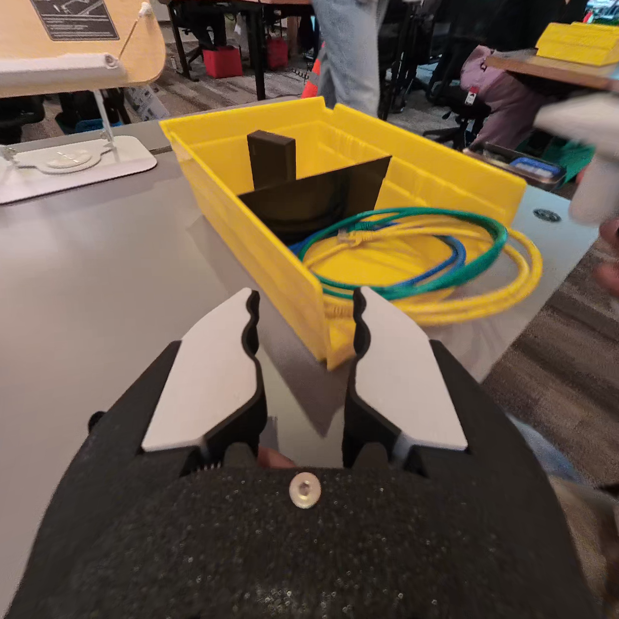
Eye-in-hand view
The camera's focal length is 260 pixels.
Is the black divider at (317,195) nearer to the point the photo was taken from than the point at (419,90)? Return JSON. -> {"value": true}
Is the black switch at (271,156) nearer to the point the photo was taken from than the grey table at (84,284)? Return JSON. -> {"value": false}
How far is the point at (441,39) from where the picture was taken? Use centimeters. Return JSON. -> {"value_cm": 266.8}
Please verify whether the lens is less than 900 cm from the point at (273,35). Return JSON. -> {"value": true}
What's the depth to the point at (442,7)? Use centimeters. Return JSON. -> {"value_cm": 238.3}
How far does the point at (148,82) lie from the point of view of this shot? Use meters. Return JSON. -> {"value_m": 0.344}
